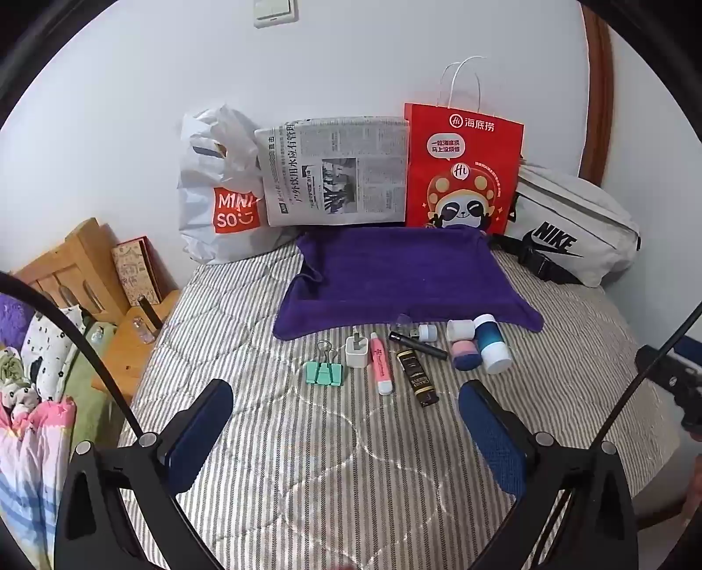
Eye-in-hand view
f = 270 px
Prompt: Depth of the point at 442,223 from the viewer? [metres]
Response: 0.493

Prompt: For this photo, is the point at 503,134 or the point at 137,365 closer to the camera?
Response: point at 503,134

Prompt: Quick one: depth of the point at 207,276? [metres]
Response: 0.480

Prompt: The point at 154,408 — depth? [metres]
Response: 0.275

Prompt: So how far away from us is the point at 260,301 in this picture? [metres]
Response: 0.418

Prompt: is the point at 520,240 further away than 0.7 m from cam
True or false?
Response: False.

